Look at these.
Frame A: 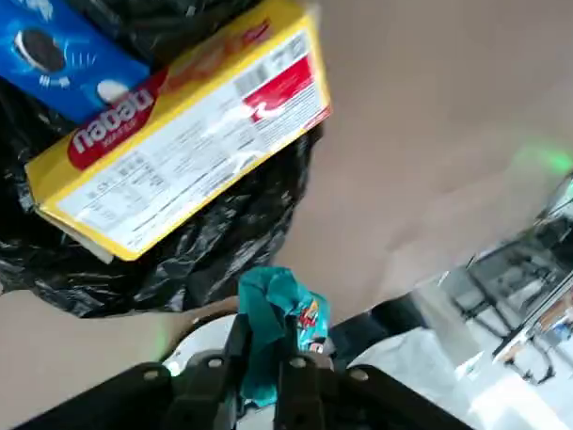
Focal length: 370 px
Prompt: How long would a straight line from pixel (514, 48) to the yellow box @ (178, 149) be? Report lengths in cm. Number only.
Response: 47.8

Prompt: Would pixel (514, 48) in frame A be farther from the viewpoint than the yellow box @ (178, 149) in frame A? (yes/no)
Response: yes

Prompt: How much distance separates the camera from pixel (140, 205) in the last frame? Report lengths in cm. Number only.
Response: 24.9

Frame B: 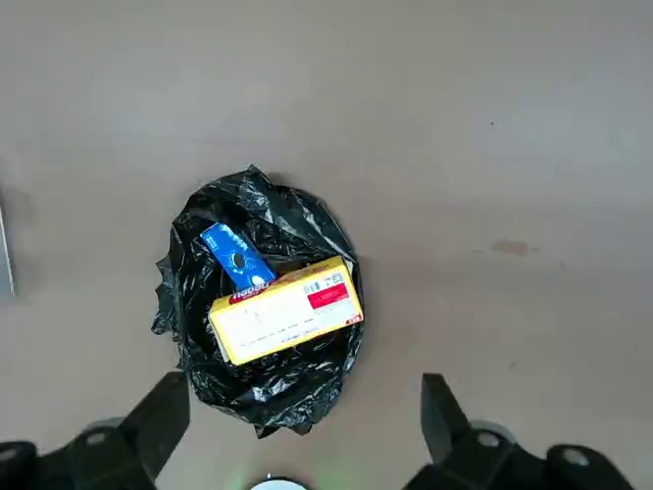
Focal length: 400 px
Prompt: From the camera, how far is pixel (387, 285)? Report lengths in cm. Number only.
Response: 63.7

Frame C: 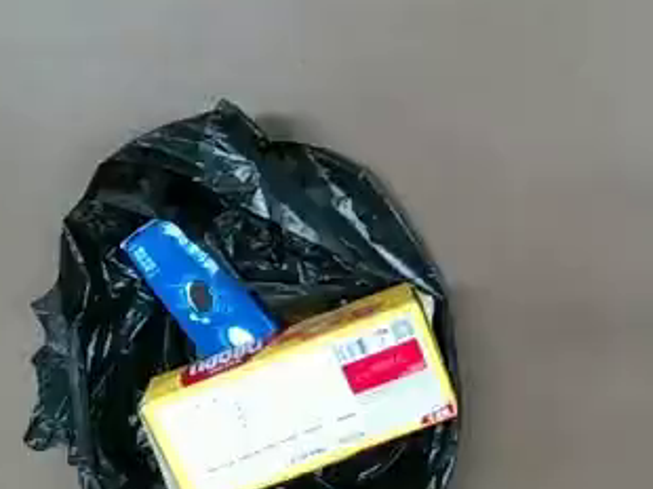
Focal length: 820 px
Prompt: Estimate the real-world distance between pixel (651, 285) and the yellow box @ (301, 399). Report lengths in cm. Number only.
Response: 28.1

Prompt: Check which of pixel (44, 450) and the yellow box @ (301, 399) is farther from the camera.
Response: pixel (44, 450)

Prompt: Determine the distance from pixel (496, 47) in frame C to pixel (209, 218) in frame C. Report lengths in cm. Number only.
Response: 23.9

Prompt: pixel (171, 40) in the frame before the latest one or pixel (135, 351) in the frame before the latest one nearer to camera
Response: pixel (171, 40) in the frame before the latest one

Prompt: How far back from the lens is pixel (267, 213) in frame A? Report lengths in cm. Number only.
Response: 36.1

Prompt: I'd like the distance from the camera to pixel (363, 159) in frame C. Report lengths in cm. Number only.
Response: 61.1

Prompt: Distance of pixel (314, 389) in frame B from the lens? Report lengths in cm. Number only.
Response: 59.8

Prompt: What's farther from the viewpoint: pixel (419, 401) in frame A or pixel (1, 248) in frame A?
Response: pixel (1, 248) in frame A

